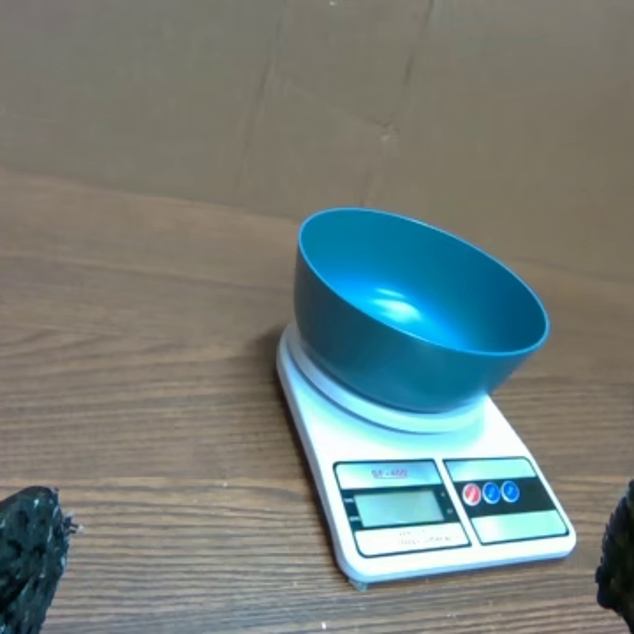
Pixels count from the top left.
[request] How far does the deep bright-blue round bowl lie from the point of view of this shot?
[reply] 0.434 m
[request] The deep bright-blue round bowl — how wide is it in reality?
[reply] 0.134 m
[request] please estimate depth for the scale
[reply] 0.317 m
